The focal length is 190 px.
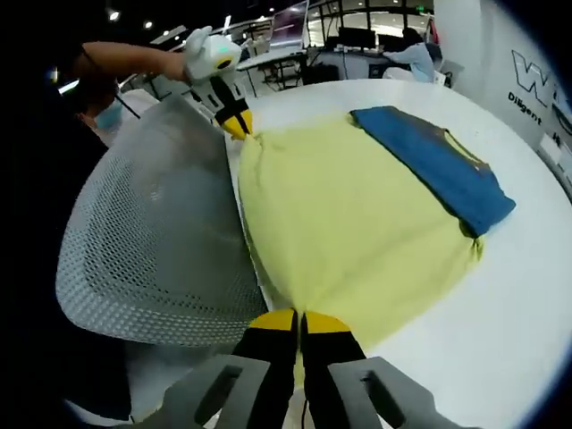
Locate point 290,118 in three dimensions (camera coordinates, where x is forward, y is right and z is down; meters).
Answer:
(0.366, -0.014, -0.229)

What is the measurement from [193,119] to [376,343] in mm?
450

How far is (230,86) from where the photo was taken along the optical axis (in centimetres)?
23.1

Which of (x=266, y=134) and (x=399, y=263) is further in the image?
(x=266, y=134)

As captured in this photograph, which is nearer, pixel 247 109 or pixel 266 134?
pixel 247 109

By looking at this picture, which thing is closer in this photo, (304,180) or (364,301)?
(364,301)

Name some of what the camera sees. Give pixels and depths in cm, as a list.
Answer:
- yellow garment (357, 232): 18.3 cm
- folded blue cloth (447, 166): 21.4 cm

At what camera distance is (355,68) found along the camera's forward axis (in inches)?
62.17

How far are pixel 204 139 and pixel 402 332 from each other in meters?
0.402

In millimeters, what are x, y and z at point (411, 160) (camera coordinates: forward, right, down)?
(235, 172, -95)

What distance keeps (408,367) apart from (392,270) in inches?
3.65

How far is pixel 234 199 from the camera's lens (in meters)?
0.258

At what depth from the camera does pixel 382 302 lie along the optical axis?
133 millimetres

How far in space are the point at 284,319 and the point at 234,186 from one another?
0.726 feet

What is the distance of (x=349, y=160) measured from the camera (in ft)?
0.822

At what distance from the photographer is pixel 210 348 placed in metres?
0.098

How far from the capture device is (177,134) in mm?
236

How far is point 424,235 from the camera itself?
166 mm
